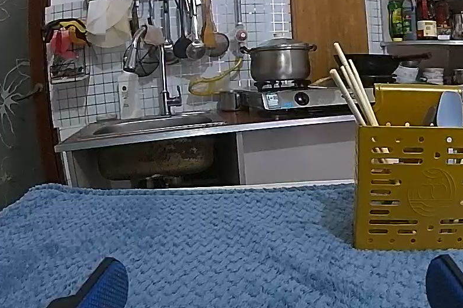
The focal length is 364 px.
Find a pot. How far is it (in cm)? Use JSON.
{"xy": [279, 61], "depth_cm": 138.3}
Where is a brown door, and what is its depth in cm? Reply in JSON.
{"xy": [0, 54], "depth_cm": 137.7}
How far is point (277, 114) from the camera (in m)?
1.28
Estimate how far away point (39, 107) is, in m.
1.49
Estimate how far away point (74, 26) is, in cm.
132.3
